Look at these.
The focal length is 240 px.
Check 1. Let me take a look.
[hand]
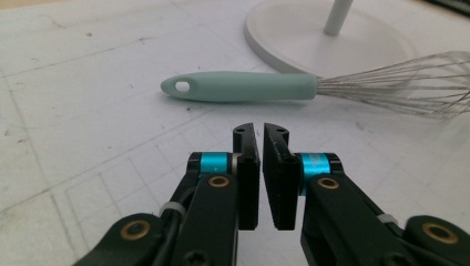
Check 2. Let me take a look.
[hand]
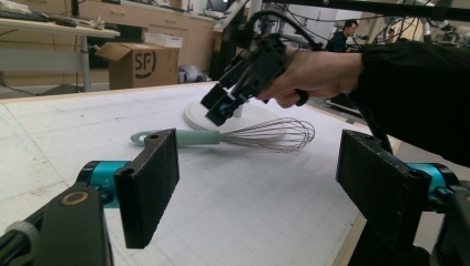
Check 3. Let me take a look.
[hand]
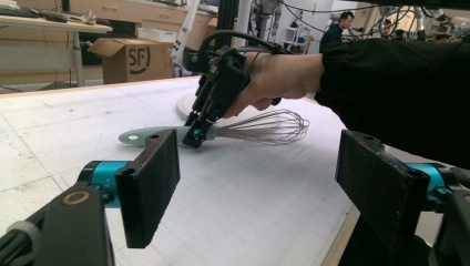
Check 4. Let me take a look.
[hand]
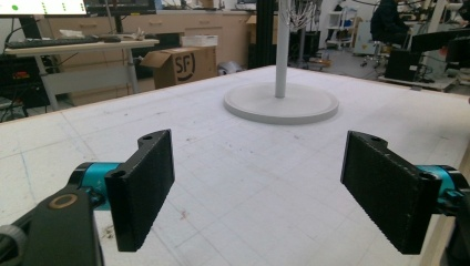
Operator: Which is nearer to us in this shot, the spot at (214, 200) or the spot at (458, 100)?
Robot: The spot at (214, 200)
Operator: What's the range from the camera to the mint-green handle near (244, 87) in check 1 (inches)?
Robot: 7.8 inches
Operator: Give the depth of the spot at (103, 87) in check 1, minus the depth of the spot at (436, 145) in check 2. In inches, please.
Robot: -3.4 inches
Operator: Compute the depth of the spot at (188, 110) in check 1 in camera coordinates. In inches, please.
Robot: 7.9 inches
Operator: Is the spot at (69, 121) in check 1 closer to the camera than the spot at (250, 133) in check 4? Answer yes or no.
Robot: Yes
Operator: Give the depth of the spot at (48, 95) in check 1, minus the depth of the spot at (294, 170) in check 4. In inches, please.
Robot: -2.7 inches
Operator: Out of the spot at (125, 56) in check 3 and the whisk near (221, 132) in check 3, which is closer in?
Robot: The whisk near (221, 132) in check 3
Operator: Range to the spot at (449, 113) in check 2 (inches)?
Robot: 10.5 inches
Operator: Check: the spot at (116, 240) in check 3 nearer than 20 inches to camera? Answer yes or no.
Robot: Yes
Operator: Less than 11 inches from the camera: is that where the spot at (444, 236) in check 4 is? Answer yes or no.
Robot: Yes
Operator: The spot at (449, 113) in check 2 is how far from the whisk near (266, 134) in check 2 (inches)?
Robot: 9.8 inches
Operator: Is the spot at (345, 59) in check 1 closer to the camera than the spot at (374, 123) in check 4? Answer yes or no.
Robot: Yes
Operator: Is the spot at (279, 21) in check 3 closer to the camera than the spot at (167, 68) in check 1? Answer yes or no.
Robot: No
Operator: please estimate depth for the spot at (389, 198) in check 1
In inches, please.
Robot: 6.5 inches
